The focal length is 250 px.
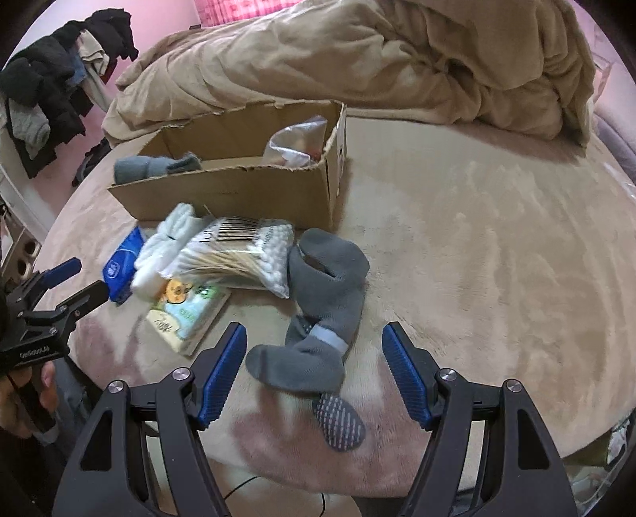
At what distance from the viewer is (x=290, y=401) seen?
0.145 meters

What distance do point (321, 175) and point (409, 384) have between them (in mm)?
132

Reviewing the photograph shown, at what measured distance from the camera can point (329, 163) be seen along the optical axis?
162 mm

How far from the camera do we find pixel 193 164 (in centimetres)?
17.9

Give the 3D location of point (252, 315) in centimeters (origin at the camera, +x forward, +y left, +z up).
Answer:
(17.8, 4.6, -4.1)

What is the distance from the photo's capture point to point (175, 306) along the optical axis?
0.528 ft

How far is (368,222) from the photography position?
211mm

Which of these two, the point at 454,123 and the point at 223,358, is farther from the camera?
the point at 454,123

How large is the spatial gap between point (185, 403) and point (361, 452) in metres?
0.124

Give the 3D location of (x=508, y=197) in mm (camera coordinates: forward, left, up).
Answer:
(208, -224, 73)

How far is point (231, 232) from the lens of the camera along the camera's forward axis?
0.523 feet

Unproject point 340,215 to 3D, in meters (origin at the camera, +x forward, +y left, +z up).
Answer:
(0.220, -0.024, 0.041)

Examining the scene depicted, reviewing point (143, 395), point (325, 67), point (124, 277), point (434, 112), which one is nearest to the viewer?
point (143, 395)

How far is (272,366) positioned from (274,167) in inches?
4.94

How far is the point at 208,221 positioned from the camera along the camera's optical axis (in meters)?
0.201

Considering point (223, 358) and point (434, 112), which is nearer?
point (223, 358)

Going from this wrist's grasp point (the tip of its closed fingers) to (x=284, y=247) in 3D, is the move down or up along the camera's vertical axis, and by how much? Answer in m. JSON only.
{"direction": "up", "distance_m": 0.046}

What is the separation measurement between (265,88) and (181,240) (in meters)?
0.312

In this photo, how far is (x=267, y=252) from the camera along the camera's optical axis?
0.150m

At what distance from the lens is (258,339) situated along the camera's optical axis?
0.168 m

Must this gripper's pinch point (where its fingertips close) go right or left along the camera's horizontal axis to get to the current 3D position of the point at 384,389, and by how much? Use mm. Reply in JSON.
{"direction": "right", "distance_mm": 45}

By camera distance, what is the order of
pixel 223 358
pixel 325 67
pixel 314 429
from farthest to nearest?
pixel 325 67, pixel 314 429, pixel 223 358

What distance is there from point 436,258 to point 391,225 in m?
0.049

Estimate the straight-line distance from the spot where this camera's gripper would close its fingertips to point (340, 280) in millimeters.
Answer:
34

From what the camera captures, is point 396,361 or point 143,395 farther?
point 396,361

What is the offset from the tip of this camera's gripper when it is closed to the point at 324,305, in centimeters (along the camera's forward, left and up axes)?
(1.3, -0.5, 1.1)

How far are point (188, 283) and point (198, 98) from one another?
0.426 m
